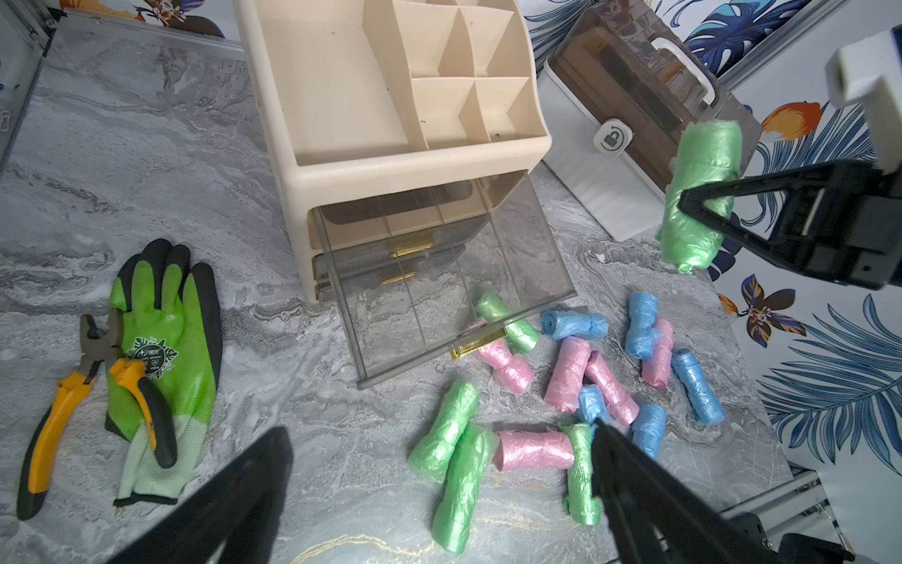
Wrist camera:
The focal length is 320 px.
Suppose the image is rotated 180 degrees. Which of the green work glove or the green roll at pixel column 430, row 455 would end up nearer the top edge? Answer: the green roll
Dragging a cursor across the photo from the left edge to the right edge, which would it pass first, the green roll at pixel column 430, row 455 or the green work glove? Answer: the green work glove
Which side of the green roll at pixel column 430, row 455 is the pale-green crinkly plastic roll at pixel column 584, row 506 on, left or right? Answer: right
To line the green work glove up horizontally with the pale-green crinkly plastic roll at pixel column 584, row 506 in the image, which way should it slide, right or left? Answer: right
